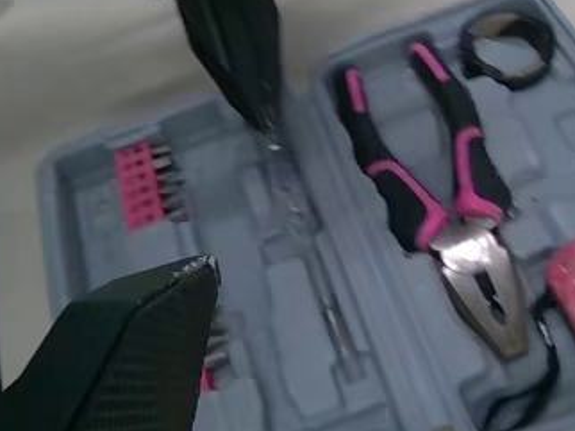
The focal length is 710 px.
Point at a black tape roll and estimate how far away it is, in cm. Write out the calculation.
Position in the image: (499, 24)
Endpoints: (462, 38), (550, 60)
Size in pixels = √((550 - 462)² + (60 - 38)²) = 91 px
Physical size ≈ 4.1 cm
Depth = focal length × physical size / size in pixels = 710 × 4.1 / 91 = 32.0 cm
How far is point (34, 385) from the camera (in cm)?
6.3
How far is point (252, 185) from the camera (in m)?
0.302
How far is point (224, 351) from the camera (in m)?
0.262
